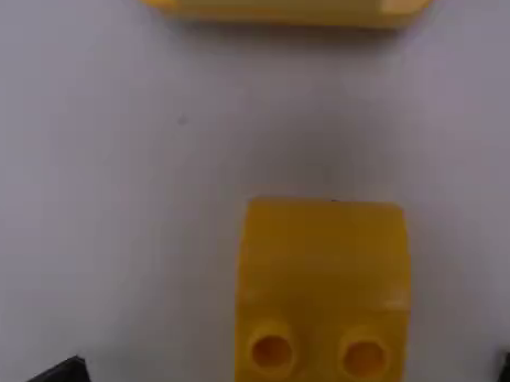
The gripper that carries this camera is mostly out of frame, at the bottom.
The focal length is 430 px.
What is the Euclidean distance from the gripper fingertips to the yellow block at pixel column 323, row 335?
The yellow block at pixel column 323, row 335 is 1.0 in away.
